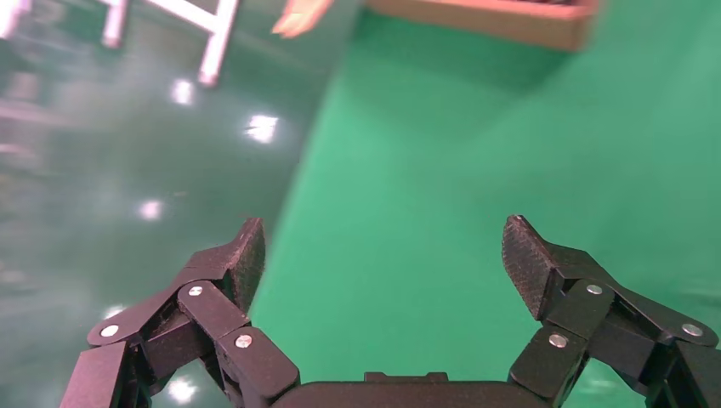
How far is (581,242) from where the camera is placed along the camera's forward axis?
21.8 cm

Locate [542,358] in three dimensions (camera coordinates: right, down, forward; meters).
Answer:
(0.040, 0.033, 0.078)

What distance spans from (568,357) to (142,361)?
9.9 cm

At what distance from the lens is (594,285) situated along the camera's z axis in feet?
0.34

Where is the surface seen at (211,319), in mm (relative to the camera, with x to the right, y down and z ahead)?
(-36, 29, 91)

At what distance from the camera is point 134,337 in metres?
0.09

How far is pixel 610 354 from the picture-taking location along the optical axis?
0.10m

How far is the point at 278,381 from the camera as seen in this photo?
73 millimetres

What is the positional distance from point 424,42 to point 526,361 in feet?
0.81

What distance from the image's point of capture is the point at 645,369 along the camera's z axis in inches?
3.73

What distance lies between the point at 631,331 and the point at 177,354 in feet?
0.39

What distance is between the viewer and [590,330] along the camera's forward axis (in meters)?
0.09

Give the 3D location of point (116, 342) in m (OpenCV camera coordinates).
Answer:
(-0.056, 0.032, 0.086)

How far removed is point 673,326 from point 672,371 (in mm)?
12

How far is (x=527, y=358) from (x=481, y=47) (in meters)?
0.22

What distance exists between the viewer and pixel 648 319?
0.09 metres

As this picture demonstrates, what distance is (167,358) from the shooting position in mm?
97
